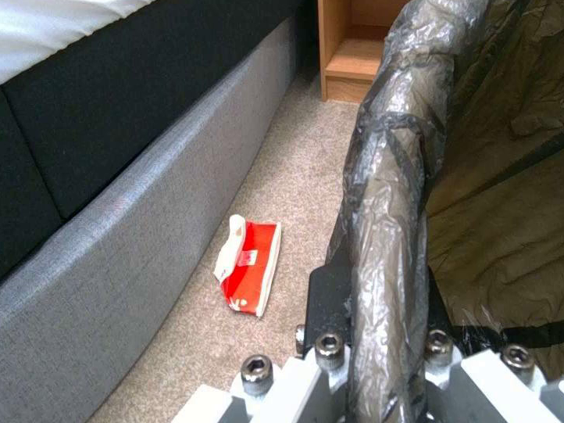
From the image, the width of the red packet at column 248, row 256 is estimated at 9.6 centimetres.
